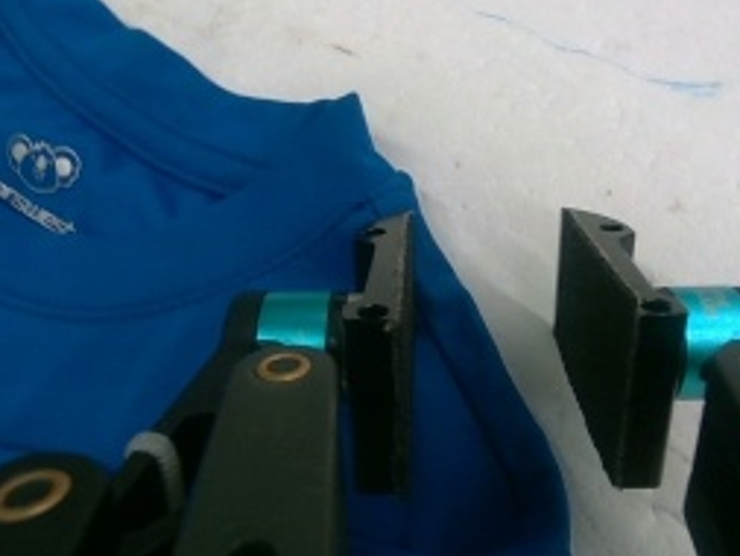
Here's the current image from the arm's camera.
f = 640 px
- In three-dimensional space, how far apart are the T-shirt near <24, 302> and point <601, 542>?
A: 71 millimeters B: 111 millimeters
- B
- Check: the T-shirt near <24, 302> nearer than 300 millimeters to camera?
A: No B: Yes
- B
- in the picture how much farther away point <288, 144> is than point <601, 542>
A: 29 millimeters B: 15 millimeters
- A
